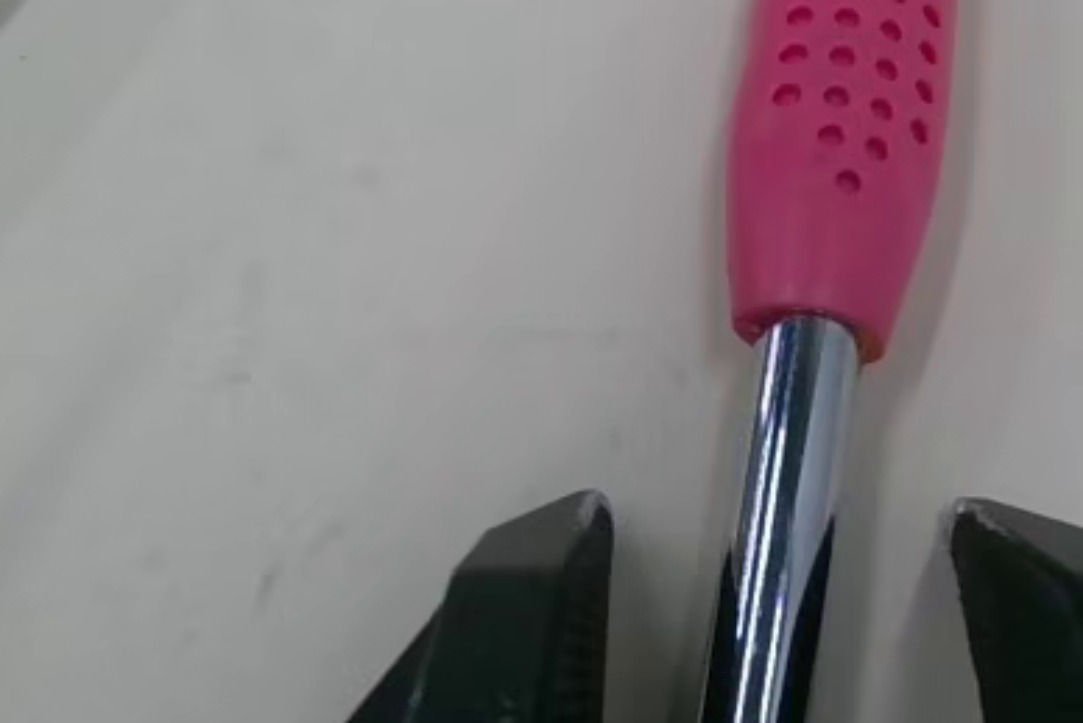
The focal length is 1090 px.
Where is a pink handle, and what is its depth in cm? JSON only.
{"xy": [838, 132], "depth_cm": 11.4}
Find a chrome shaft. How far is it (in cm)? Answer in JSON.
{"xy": [774, 568], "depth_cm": 10.1}
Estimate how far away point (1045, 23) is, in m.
0.124
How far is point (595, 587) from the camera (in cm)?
9.5
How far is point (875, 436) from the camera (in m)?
0.105
